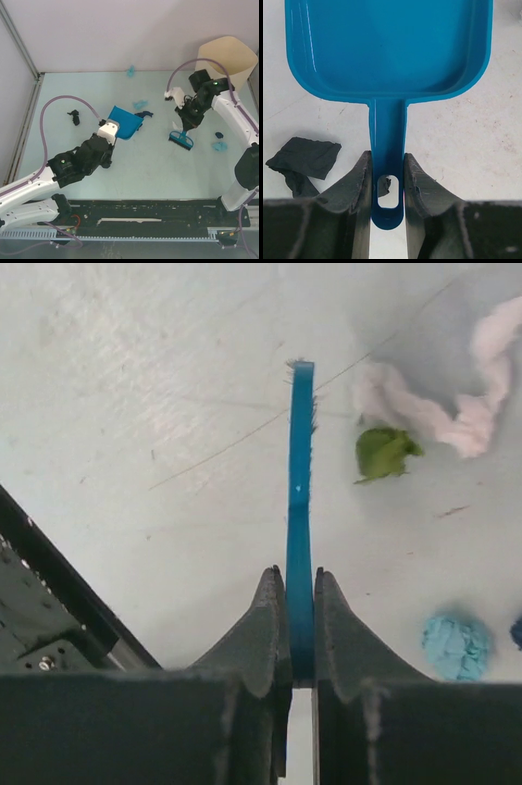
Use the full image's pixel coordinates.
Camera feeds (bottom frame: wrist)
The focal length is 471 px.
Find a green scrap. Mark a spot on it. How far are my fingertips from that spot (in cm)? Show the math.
Where the fingertips would meet: pixel (303, 577), depth ≈ 14.9 cm
Green scrap: pixel (385, 451), depth ≈ 28.3 cm
Ahead = object depth - fingertip depth = 28.3 - 14.9 = 13.4 cm
Right of the fingertips ≈ 4.8 cm
Down from the fingertips ≈ -6.1 cm
Straight-line distance = √(ahead² + right² + down²) = √(13.4² + 4.8² + (-6.1)²) = 15.5 cm
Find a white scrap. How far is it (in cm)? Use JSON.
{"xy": [472, 404], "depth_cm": 27.3}
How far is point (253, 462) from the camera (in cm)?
30.4
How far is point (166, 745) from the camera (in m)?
0.03
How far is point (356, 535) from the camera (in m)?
0.32
